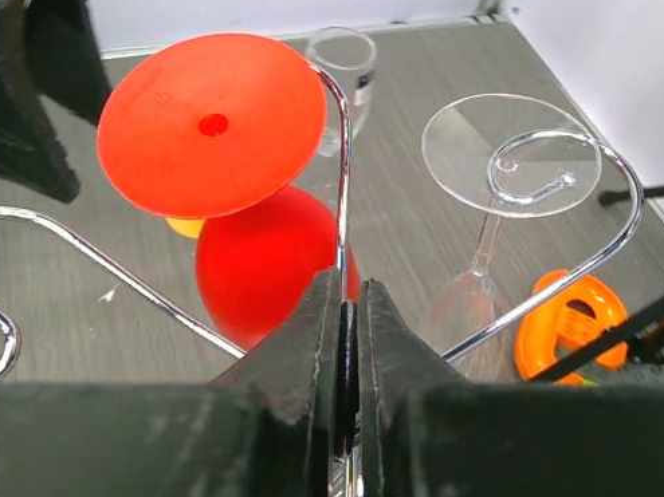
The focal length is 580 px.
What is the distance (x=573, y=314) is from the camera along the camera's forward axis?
54.3cm

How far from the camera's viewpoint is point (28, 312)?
50.9 centimetres

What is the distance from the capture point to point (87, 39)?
0.341m

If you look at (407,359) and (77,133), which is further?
(77,133)

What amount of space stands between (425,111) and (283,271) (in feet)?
1.870

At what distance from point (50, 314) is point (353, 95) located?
1.044 ft

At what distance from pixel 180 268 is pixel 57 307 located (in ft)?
0.353

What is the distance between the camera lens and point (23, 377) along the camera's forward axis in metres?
0.478

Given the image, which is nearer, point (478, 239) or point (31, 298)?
point (31, 298)

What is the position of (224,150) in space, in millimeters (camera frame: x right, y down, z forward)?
(-33, -31, 183)

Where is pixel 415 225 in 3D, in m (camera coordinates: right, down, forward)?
(0.089, -0.025, 0.614)

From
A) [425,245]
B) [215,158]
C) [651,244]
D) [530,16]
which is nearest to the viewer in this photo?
[215,158]

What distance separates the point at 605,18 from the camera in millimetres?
708

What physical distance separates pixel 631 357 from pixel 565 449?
1.887 ft

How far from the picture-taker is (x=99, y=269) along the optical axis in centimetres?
54.0

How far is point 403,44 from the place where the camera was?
2.580 ft

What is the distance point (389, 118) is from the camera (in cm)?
70.1
